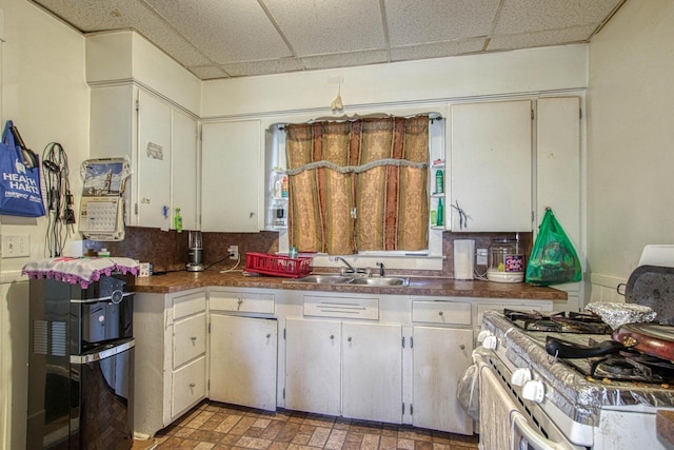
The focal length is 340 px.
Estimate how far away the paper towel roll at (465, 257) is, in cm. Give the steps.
Endpoints: (464, 239), (464, 280)
Physical size ≈ 31.4 cm
Size in pixels = 280 − 239 = 41 px
Distance = focal length × physical size / size in pixels = 340 × 31.4 / 41 = 260.4 cm
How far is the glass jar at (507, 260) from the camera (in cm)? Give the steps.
Endpoints: (505, 238), (505, 282)
Physical size ≈ 32.7 cm
Size in pixels = 282 − 238 = 44 px
Distance = focal length × physical size / size in pixels = 340 × 32.7 / 44 = 252.7 cm
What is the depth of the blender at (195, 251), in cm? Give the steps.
Endpoints: (192, 231), (195, 272)
Physical size ≈ 36.1 cm
Size in pixels = √((195 − 192)² + (272 − 231)²) = 41 px
Distance = focal length × physical size / size in pixels = 340 × 36.1 / 41 = 299.4 cm
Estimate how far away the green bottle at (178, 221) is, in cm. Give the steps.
Endpoints: (177, 207), (178, 232)
Physical size ≈ 19.7 cm
Size in pixels = √((178 − 177)² + (232 − 207)²) = 25 px
Distance = focal length × physical size / size in pixels = 340 × 19.7 / 25 = 267.9 cm
